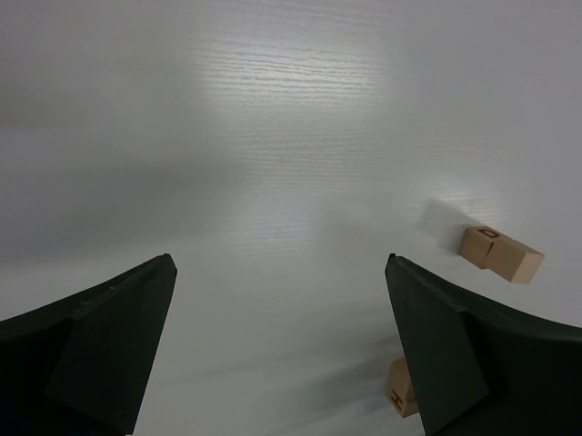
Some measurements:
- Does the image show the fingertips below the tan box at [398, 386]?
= No
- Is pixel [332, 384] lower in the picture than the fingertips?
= Yes
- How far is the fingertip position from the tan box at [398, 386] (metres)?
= 0.313
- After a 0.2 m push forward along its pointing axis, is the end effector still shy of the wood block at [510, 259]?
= No
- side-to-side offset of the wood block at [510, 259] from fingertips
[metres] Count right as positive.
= +0.195
